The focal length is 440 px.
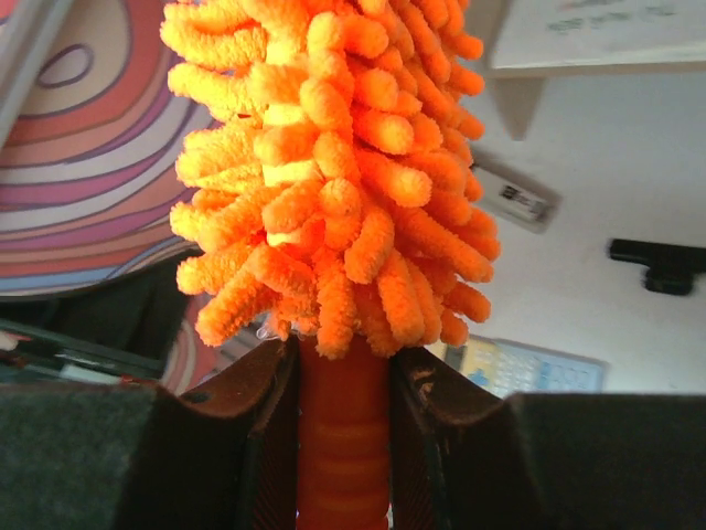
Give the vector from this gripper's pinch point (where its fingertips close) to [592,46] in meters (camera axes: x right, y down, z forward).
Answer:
(0.187, -0.188, 0.183)

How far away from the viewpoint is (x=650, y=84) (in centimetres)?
43.1

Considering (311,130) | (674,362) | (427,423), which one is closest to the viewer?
(427,423)

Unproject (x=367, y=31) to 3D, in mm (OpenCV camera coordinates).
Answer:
(3, -50, 92)

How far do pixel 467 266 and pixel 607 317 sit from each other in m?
0.353

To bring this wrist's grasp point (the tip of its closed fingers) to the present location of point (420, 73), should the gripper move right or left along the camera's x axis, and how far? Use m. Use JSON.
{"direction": "right", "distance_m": 0.019}

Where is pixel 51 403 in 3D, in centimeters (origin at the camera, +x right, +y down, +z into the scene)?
(-2.3, 1.0, 3.3)

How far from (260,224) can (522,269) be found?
0.402 meters

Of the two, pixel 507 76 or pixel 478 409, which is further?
pixel 507 76

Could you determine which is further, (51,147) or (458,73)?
(51,147)

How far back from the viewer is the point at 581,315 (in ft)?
1.333

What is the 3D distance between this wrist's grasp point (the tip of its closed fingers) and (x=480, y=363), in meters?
0.317

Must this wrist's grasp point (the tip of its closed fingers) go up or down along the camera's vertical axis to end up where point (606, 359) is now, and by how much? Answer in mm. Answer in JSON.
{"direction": "down", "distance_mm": 62}

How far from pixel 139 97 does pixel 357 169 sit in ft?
1.645

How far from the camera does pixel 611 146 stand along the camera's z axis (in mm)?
435

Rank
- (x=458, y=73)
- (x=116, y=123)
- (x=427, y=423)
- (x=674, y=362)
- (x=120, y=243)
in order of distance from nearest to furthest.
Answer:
(x=427, y=423) < (x=458, y=73) < (x=674, y=362) < (x=116, y=123) < (x=120, y=243)

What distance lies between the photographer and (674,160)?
0.400 m

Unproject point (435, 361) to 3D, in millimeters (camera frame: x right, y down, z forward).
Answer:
(19, 21, 102)

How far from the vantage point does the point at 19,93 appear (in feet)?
1.307

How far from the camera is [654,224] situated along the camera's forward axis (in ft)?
1.294

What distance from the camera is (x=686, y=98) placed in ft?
1.345

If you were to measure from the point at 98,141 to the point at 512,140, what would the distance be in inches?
18.23

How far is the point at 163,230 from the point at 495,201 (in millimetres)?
403

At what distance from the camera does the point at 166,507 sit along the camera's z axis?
0.039 meters

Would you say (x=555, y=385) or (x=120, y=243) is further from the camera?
(x=120, y=243)

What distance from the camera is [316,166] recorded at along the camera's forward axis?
0.094 metres

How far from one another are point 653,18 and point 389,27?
12.69 inches
